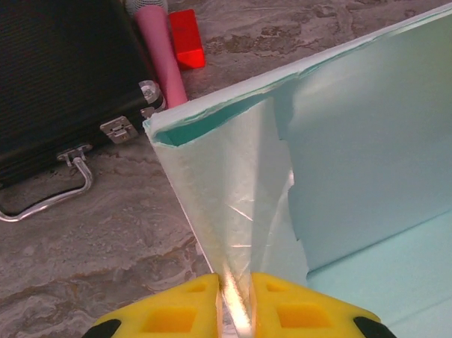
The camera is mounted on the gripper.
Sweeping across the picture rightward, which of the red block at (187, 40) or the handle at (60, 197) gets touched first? The handle.
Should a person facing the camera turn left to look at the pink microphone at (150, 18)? No.
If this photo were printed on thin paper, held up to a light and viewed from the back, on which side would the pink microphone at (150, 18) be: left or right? Right.
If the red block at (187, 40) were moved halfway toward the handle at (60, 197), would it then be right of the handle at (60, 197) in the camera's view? Yes.
